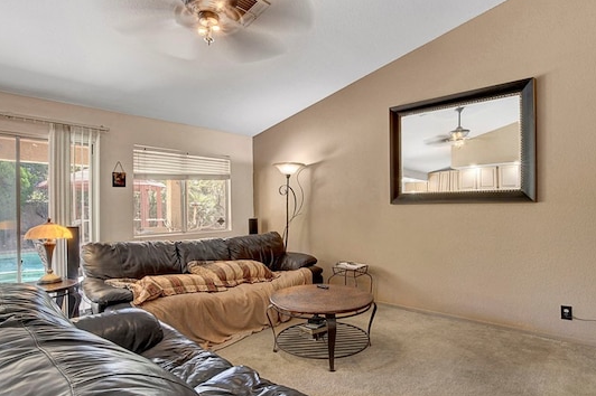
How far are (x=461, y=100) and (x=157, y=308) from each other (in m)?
3.37

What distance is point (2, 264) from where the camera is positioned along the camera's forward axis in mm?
3254

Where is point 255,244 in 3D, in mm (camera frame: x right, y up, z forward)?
(-495, -562, 4093)

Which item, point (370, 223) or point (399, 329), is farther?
point (370, 223)

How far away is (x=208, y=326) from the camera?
288 centimetres

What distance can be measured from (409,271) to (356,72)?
236 cm

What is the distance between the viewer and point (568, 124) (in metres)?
2.80

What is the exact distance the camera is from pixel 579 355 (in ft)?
8.13

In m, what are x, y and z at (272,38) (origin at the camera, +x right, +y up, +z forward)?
(-0.22, 1.41, 3.08)

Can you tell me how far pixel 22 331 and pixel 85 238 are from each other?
324cm

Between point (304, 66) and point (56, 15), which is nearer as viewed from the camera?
point (56, 15)

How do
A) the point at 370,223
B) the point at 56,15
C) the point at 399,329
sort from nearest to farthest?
1. the point at 56,15
2. the point at 399,329
3. the point at 370,223

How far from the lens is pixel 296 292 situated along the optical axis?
2.87 m

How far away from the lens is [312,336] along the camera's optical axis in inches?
115

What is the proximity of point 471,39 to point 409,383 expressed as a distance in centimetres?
317

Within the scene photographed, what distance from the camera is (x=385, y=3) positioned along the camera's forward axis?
290 centimetres

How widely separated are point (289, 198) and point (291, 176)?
32 cm

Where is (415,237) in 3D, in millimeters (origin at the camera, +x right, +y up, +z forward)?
(1294, -440, 3667)

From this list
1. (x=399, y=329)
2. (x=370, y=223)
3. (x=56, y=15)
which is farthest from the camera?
(x=370, y=223)

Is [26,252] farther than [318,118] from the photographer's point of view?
No

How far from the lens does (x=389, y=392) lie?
6.79 ft

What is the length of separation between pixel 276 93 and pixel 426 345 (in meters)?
3.16

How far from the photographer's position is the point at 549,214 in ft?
9.39
